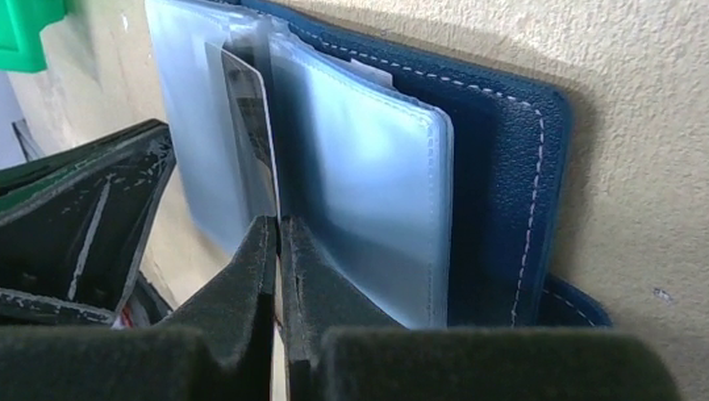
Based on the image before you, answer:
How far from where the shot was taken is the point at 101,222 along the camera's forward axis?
0.717 feet

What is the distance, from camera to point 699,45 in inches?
3.20

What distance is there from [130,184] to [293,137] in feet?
0.359

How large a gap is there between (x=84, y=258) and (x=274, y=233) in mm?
121

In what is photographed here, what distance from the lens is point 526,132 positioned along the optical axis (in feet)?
0.325

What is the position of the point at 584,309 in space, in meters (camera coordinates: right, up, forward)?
(0.043, -0.021, 0.115)

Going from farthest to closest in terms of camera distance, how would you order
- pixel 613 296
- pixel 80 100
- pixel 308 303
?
1. pixel 80 100
2. pixel 613 296
3. pixel 308 303

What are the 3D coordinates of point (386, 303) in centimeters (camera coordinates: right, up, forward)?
(0.7, -2.4, 14.0)

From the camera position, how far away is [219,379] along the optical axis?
44 millimetres

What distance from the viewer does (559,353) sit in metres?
0.036

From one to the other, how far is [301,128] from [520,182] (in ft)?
0.184

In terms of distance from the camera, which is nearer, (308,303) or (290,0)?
(308,303)

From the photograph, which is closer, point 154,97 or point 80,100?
point 154,97

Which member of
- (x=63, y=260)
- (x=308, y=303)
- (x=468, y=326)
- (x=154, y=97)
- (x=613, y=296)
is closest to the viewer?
(x=308, y=303)

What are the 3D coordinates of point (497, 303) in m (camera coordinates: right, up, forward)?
(0.029, -0.021, 0.122)

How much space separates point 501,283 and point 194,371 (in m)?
0.091

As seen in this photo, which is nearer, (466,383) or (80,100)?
(466,383)

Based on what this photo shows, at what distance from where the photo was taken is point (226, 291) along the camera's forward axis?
0.092 metres

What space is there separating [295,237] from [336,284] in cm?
2.9

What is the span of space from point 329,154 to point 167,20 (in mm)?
85

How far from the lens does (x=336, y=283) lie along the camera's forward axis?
0.323 ft

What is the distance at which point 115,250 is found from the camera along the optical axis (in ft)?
0.741

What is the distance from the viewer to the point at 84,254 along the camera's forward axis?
21.2cm
